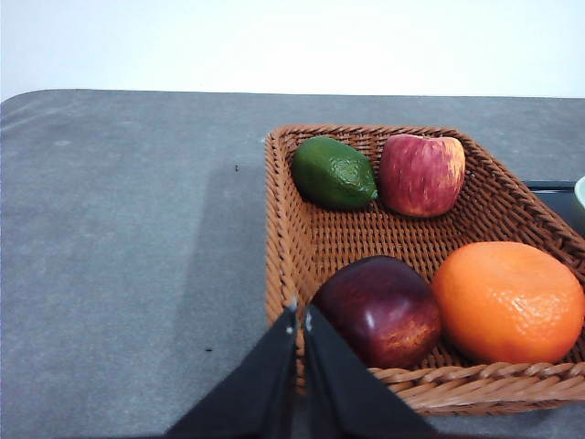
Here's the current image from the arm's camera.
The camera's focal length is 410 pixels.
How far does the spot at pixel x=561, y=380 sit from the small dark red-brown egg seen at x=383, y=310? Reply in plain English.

My estimate is 77 mm.

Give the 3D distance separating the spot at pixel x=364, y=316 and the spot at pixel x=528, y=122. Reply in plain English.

That's roughly 572 mm.

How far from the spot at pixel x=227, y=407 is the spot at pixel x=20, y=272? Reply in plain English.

I'd say 301 mm.

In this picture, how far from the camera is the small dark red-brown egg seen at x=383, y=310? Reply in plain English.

I'd say 197 mm.

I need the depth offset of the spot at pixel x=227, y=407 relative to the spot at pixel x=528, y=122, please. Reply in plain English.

Just about -559 mm.

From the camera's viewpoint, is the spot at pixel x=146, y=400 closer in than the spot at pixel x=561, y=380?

no

